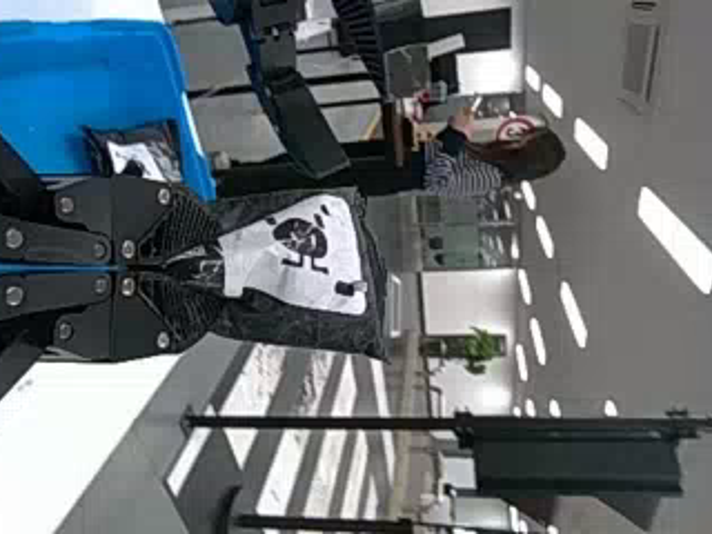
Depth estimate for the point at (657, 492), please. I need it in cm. 163.1 centimetres
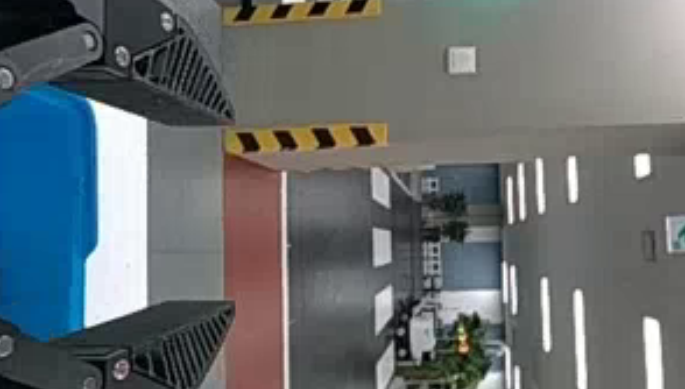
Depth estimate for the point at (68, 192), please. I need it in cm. 39.9 centimetres
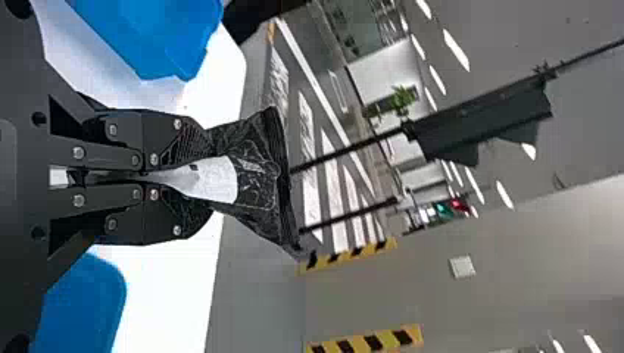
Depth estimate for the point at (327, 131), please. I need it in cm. 535.5 centimetres
